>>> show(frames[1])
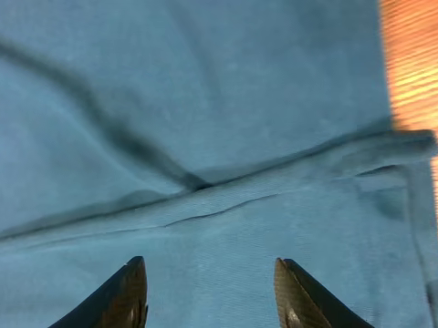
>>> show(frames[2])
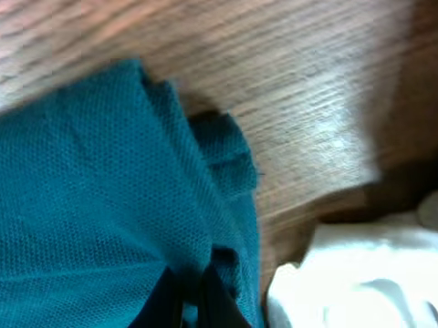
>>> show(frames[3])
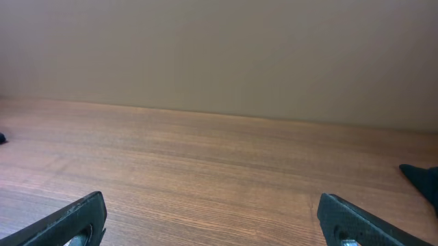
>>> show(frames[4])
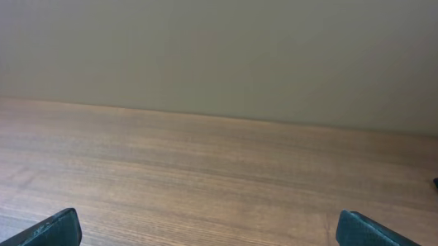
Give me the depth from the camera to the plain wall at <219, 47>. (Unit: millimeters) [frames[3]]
558

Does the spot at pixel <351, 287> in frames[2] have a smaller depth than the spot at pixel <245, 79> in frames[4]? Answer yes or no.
Yes

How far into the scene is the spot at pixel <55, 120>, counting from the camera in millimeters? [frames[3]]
610

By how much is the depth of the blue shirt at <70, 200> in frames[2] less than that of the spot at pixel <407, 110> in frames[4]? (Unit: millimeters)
467

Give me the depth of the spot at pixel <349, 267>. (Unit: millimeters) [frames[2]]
119

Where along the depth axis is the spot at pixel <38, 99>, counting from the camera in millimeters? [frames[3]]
757

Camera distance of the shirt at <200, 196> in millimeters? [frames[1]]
197

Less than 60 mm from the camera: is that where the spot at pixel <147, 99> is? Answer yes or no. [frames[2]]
No

